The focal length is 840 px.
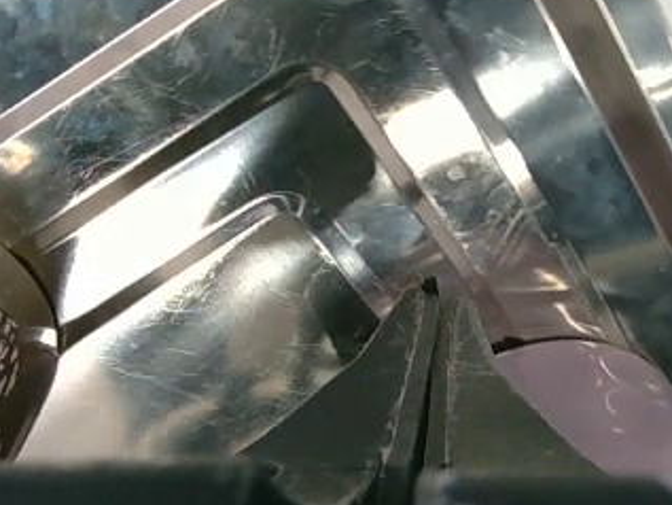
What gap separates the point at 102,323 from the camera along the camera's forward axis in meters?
0.200

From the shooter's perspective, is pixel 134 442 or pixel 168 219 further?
pixel 134 442

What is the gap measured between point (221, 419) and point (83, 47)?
0.093 m

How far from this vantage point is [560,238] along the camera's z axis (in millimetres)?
199

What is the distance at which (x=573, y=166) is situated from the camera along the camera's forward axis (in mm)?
191

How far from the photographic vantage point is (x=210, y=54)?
17.5cm

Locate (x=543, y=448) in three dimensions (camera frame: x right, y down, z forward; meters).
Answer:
(0.020, 0.019, 0.080)

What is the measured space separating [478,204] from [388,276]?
27 mm

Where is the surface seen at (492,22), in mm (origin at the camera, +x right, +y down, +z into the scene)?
(34, -50, 176)

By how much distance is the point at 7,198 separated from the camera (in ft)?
0.608

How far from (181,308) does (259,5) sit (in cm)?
7.1

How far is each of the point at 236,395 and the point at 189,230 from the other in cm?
4.5

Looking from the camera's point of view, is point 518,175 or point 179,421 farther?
point 179,421

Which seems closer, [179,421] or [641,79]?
[641,79]

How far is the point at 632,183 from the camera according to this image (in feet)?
0.638

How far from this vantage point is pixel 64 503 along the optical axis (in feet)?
0.116

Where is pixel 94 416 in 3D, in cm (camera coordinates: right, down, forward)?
(-5.6, 3.9, 21.0)

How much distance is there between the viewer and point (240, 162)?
18.6cm

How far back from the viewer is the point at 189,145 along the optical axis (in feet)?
0.601

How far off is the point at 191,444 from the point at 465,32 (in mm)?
120

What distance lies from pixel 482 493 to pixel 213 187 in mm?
160
